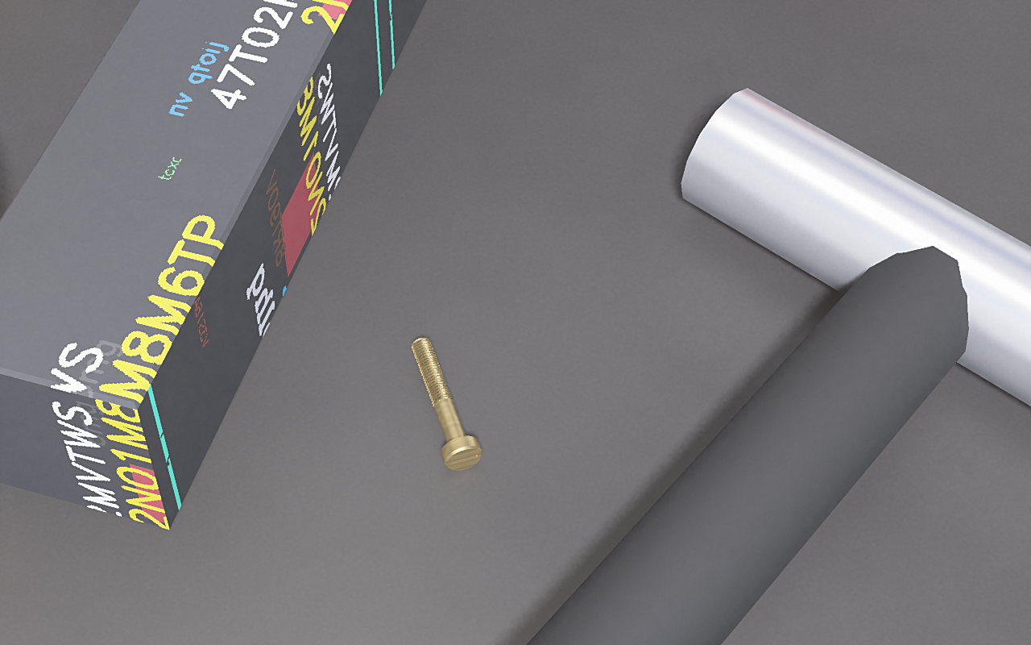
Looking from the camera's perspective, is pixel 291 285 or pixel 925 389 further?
pixel 291 285

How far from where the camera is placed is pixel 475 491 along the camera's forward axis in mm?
335

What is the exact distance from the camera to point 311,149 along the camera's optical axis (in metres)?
0.356

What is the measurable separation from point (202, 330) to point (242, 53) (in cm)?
6.1

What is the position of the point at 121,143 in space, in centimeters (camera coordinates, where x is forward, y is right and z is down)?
(33.3, -7.4, -3.4)

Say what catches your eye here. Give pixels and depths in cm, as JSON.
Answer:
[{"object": "bolt", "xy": [449, 419], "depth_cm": 33.8}]

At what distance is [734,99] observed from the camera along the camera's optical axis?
36.2 centimetres

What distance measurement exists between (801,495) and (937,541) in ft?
0.120

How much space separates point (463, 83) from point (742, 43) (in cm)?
6.6

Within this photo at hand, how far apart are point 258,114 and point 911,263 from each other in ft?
0.419

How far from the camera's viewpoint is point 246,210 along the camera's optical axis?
32.7 cm

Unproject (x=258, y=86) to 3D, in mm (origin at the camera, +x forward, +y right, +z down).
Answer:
(342, -50, -46)

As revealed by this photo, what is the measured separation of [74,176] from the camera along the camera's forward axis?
0.327 metres

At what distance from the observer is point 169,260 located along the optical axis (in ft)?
1.035

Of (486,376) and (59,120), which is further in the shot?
(59,120)

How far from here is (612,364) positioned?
35.3 cm

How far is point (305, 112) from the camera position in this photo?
13.66 inches

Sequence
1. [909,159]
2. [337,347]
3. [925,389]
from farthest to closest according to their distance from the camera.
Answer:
1. [909,159]
2. [337,347]
3. [925,389]
